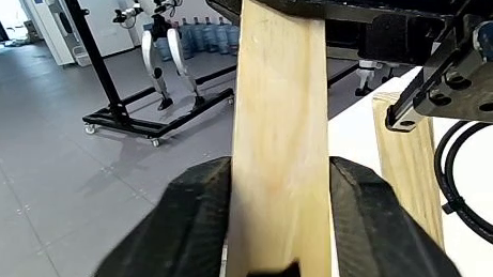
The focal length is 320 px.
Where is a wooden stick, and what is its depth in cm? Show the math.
Location: (279, 227)
Edge pixels: (233, 184), (328, 184)
Apparent span = 328 - 233 = 95 px
Actual span: about 2.7 cm
Distance from the camera = focal length * actual span / apparent span = 320 * 2.7 / 95 = 9.1 cm
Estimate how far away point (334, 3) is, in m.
0.10
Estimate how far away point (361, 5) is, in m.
0.10
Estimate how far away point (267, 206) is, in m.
0.09
